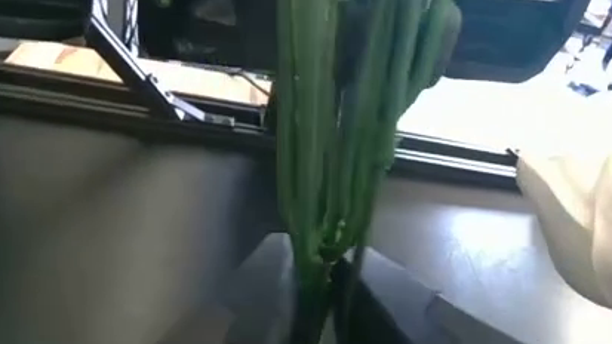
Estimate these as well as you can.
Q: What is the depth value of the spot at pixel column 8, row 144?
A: approx. 457 mm
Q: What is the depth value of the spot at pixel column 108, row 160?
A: approx. 477 mm
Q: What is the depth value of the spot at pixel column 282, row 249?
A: approx. 95 mm
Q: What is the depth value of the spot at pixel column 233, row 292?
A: approx. 74 mm
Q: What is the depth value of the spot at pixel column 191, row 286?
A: approx. 378 mm
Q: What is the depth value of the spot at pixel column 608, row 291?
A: approx. 89 mm
